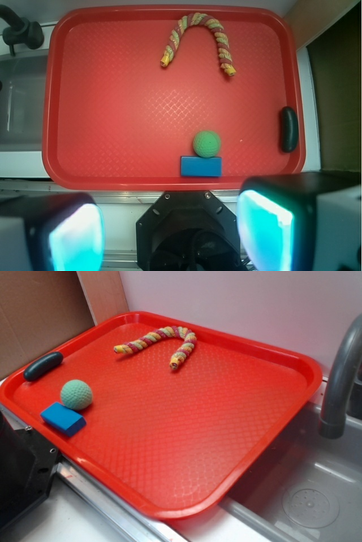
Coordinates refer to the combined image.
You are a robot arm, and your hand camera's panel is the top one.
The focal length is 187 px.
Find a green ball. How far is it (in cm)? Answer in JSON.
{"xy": [206, 143], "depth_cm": 27.9}
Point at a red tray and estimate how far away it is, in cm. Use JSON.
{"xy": [113, 113], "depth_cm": 30.0}
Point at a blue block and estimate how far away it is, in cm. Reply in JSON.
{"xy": [200, 166], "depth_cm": 28.4}
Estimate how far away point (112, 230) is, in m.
0.289
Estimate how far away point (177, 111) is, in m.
0.301
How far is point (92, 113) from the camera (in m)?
0.300
